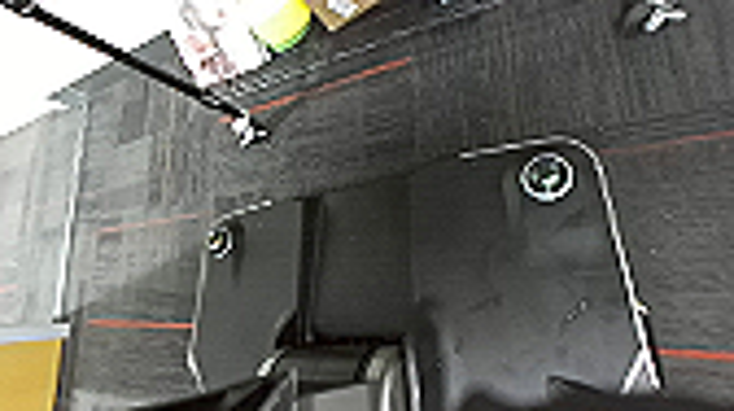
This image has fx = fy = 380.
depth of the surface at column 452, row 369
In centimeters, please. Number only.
46.1
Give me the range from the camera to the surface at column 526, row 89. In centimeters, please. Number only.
75.9
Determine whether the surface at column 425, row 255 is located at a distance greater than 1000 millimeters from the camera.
no
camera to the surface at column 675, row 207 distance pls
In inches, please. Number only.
24.3
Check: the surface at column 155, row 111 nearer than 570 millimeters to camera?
no
